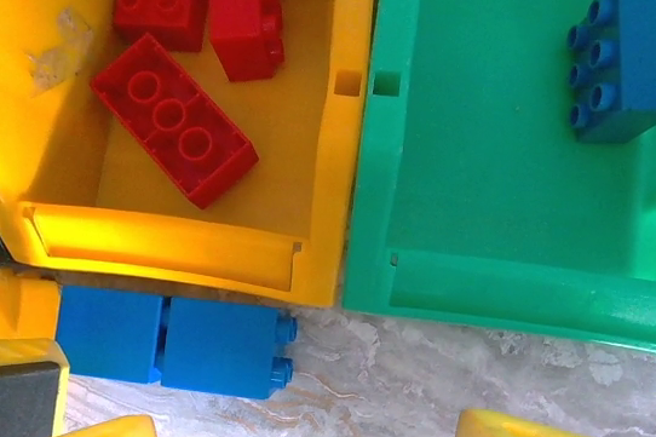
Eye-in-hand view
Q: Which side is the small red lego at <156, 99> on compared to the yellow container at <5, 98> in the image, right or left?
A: Right.
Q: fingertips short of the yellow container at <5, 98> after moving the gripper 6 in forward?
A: No.
